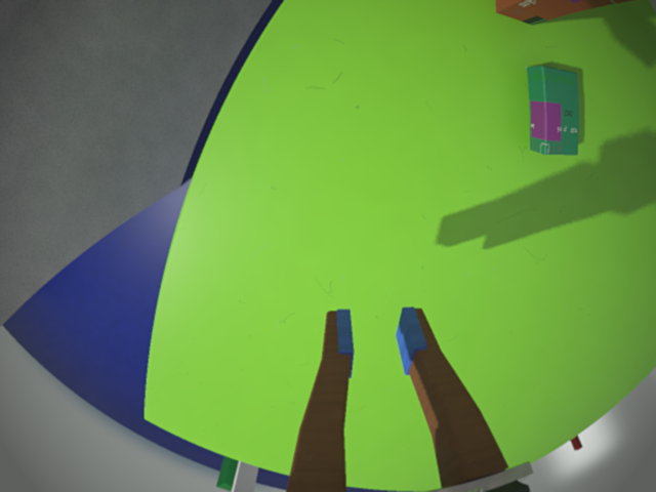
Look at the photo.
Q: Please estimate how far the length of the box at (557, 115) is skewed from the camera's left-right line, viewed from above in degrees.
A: 81
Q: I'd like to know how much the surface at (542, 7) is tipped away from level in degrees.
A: 90
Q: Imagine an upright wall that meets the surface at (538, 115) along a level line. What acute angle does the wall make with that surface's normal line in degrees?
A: 90
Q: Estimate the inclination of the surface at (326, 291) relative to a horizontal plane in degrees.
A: 0
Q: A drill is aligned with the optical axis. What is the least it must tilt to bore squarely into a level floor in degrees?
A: 28
